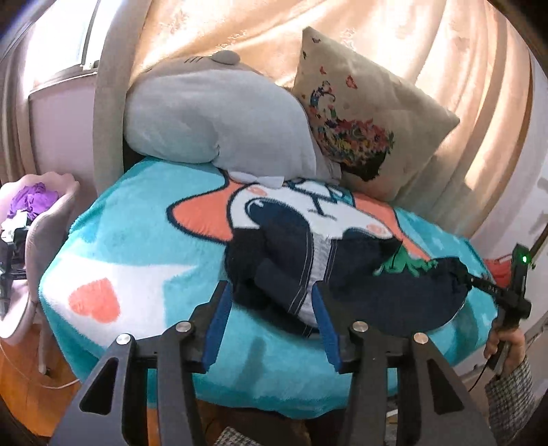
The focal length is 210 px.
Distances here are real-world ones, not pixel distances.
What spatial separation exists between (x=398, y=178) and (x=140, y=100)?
560 mm

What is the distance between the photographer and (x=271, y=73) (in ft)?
1.177

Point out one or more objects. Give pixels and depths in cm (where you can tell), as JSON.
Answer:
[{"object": "turquoise blanket", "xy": [136, 247], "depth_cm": 20.0}, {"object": "grey plush pillow", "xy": [212, 116], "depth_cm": 29.0}, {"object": "pink chair", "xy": [45, 240]}, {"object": "dark navy pants", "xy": [376, 295]}, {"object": "beige flowered cushion", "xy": [362, 113], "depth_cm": 31.4}]

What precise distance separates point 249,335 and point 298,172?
31.6 centimetres

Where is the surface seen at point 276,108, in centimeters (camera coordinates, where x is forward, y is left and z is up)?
(31.2, -0.7, 20.4)

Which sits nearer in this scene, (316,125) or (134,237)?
(134,237)

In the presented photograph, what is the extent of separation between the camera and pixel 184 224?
9.68 inches

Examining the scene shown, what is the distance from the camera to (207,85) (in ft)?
0.893

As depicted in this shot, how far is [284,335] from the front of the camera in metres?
0.183

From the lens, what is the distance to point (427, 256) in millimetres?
375

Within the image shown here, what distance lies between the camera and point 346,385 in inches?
6.28

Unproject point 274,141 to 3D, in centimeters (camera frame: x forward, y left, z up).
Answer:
(33.4, -0.4, 15.1)

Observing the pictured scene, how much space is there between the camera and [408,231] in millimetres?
424

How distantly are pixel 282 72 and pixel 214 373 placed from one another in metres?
0.508

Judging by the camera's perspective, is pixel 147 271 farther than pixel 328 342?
Yes

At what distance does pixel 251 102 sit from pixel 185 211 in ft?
0.668

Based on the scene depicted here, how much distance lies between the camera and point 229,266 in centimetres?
20.3
